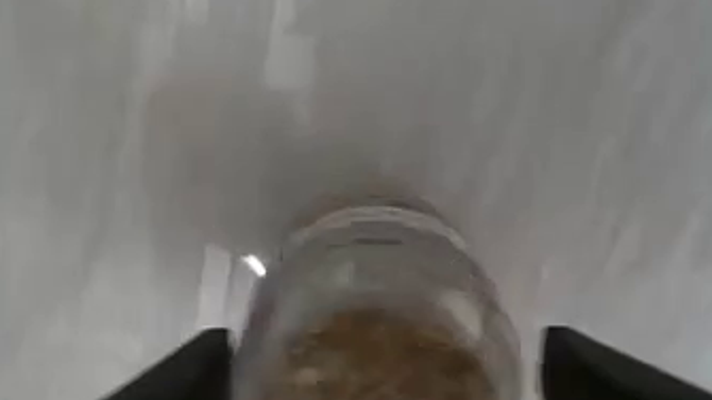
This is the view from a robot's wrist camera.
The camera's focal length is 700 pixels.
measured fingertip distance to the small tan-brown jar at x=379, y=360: 16 millimeters
